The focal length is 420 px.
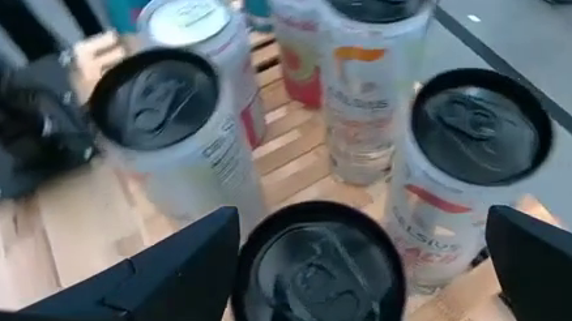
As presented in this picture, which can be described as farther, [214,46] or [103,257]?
[103,257]

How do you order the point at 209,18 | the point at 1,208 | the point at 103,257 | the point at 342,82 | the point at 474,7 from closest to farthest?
the point at 342,82 → the point at 209,18 → the point at 103,257 → the point at 1,208 → the point at 474,7

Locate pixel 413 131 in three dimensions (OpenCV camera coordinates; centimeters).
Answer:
(4.9, -1.1, 15.7)

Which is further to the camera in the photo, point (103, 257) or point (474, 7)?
point (474, 7)

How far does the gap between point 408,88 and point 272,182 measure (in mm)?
137

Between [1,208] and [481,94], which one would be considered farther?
[1,208]

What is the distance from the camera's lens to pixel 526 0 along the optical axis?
1.877 meters

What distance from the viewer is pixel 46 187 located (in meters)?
0.547

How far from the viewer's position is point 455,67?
1705mm

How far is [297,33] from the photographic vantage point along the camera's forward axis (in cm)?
29.1

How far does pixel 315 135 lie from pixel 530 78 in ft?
5.419

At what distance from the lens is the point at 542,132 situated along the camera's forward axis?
0.483ft

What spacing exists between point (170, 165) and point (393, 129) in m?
0.145

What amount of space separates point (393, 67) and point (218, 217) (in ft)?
0.464

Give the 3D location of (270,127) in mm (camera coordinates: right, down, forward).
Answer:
(-12, -28, 356)

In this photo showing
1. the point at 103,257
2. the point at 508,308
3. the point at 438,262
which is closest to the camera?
the point at 438,262

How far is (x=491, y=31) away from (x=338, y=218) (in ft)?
6.475

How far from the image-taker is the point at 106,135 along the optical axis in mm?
168

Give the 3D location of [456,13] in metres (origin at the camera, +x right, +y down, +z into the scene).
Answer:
(0.795, -0.685, 1.875)

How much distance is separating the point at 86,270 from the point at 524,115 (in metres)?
0.472

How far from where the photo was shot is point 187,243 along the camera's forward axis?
3.31 inches

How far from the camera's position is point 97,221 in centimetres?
51.6

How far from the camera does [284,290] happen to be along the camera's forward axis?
5.02 inches
